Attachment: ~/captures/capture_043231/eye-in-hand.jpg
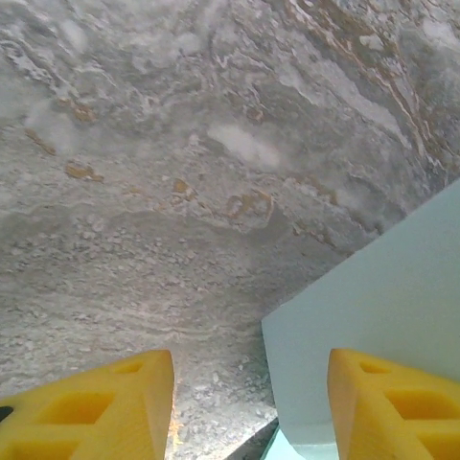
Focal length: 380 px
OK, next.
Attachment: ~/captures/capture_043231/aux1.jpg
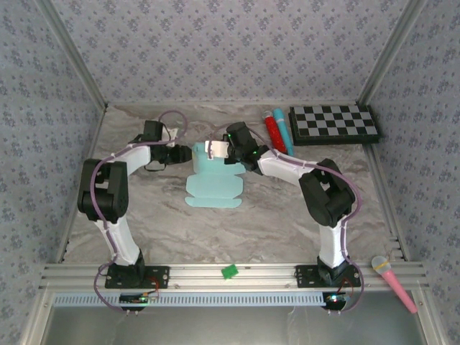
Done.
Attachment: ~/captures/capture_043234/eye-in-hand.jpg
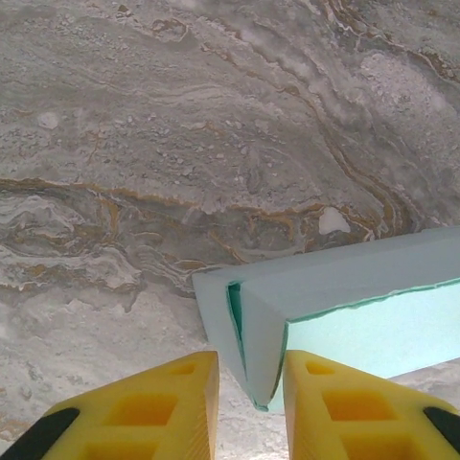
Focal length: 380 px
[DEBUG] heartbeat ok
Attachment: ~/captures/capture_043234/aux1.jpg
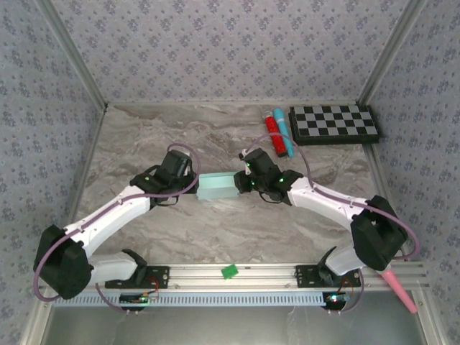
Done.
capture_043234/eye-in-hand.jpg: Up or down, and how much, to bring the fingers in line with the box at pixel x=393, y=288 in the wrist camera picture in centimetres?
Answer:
up: 1 centimetre
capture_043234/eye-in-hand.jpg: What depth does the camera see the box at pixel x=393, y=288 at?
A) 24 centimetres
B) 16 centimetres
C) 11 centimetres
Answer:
C
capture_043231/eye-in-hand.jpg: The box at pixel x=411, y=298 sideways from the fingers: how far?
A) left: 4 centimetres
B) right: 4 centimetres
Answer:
B
